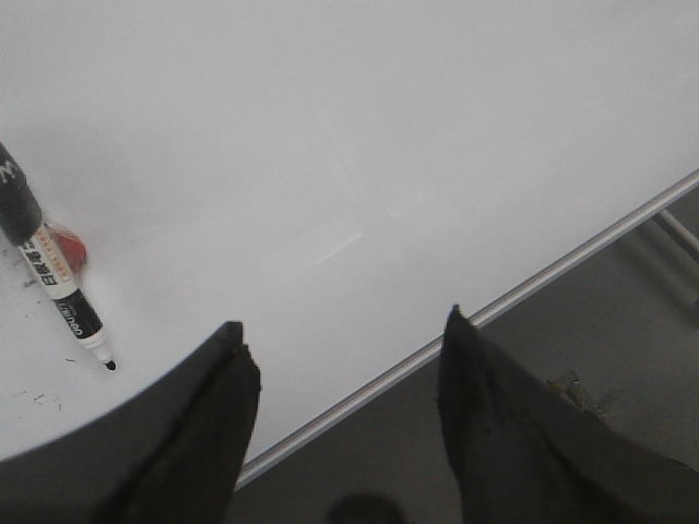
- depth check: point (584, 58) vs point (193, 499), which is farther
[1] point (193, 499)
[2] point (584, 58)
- [2] point (584, 58)
